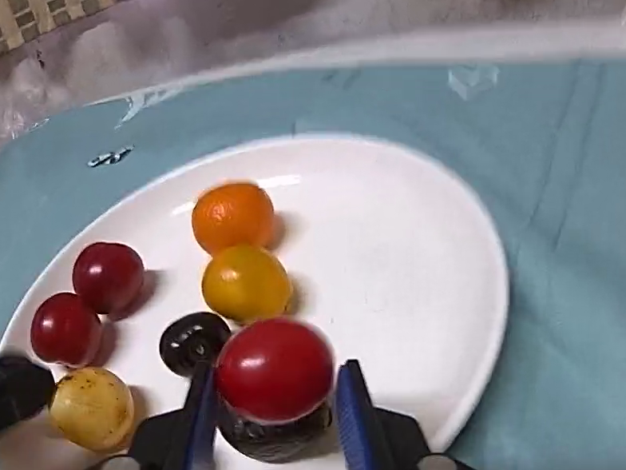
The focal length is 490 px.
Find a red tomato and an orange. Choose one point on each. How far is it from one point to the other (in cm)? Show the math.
Red tomato: at (276, 370), depth ≈ 11.9 cm
Orange: at (231, 215), depth ≈ 25.6 cm
Offset in the image plane ≈ 5.4 cm
Depth offset = 25.6 - 11.9 = 13.7 cm
Distance = √(offset in the image plane² + depth offset²) = √(5.4² + 13.7²) = 14.7 cm
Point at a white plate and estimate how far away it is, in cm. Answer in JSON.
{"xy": [391, 254], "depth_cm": 24.1}
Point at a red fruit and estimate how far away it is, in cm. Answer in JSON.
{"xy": [63, 327], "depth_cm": 22.9}
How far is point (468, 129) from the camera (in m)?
0.31
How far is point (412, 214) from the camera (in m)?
0.24
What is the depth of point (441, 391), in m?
0.17
